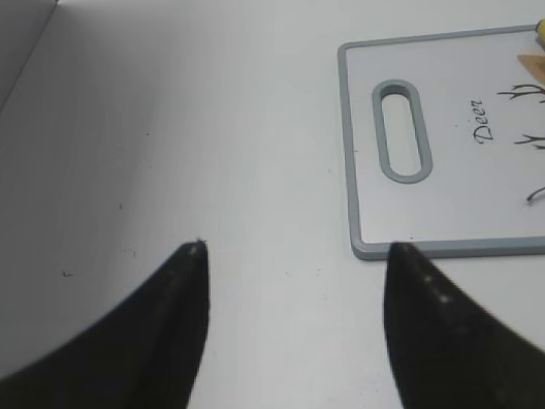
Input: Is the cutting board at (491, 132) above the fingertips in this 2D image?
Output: Yes.
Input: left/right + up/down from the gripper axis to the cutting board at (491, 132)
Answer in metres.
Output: 0.160 m to the right, then 0.064 m down.
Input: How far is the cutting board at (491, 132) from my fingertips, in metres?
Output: Roughly 0.328 m.
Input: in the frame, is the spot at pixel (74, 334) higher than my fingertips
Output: No.
